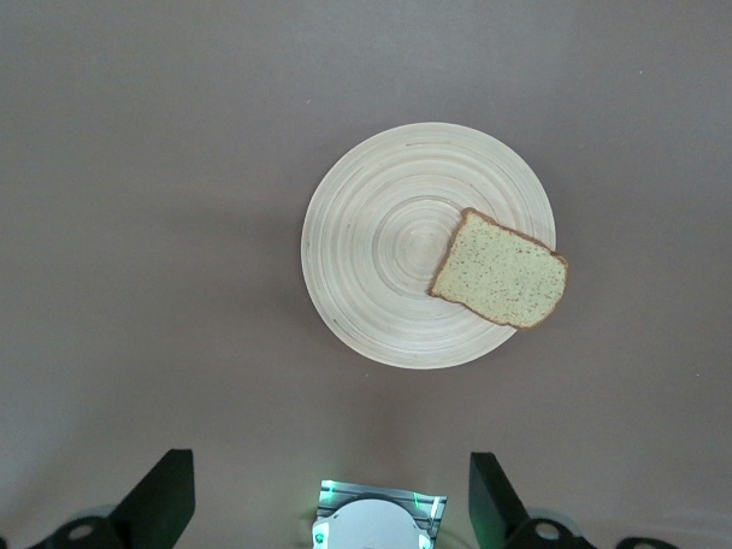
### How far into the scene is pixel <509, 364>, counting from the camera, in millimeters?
Around 637 mm.

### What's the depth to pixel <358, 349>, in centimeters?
Looks like 58.9 cm.

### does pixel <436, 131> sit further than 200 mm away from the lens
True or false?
true

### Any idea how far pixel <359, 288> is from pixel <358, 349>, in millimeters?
The distance is about 78 mm.

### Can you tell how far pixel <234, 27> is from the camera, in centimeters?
Its depth is about 50.6 cm.

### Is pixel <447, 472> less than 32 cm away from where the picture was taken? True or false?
false

